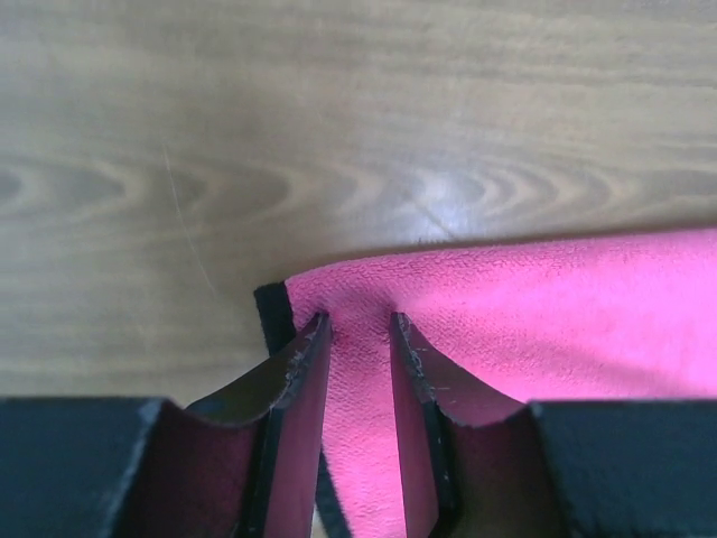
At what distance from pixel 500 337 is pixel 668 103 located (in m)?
0.104

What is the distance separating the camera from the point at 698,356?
0.600 feet

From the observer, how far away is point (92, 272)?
0.135 metres

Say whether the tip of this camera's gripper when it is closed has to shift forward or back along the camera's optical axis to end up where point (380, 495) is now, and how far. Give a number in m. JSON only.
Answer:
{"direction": "forward", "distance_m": 0.022}

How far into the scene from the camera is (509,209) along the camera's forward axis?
155mm

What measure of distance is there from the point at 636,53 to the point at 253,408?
0.552ft

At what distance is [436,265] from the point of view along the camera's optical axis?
150mm

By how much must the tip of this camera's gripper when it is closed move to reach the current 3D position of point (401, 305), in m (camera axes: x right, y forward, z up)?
(0.016, 0.002, 0.004)

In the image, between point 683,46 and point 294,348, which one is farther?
point 683,46

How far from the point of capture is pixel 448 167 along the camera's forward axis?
148mm

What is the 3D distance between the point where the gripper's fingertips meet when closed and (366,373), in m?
0.022

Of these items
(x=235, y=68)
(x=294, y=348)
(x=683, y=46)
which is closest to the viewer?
(x=294, y=348)

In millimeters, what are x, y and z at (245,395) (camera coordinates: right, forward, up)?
(-21, 79, -24)

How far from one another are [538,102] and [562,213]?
0.134 ft

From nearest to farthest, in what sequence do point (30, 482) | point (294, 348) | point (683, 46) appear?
1. point (30, 482)
2. point (294, 348)
3. point (683, 46)

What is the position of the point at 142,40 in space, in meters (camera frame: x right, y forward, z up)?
(-0.061, 0.122, 0.063)

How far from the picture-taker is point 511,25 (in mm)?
139

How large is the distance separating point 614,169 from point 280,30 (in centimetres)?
12.6

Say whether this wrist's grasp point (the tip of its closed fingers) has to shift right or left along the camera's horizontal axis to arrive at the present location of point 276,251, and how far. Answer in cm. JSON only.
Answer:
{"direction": "left", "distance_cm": 2.6}

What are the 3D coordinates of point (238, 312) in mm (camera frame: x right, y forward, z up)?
(-41, 147, -16)

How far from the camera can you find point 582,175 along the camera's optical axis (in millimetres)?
157

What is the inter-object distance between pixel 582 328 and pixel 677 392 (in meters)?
0.063

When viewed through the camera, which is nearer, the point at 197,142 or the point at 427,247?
the point at 197,142

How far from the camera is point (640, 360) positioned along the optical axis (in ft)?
0.584

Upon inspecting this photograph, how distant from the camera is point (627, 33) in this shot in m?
0.147

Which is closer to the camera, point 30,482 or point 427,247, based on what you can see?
point 30,482
